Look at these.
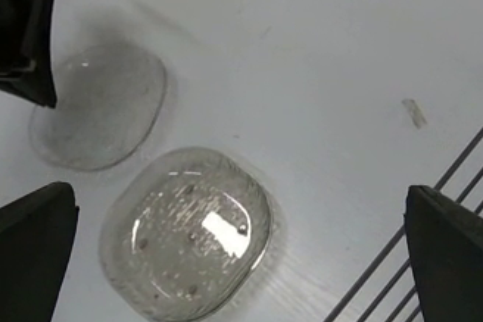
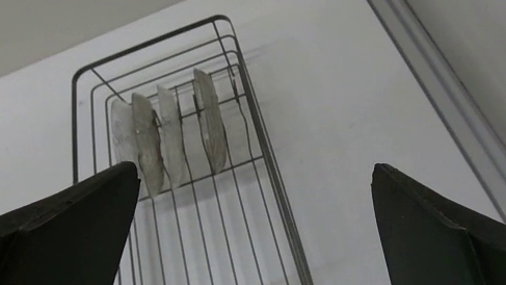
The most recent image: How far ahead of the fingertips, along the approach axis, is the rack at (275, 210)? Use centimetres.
17.3 cm

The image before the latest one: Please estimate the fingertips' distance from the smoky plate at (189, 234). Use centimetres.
35.8 cm

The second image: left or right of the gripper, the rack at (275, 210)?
Right

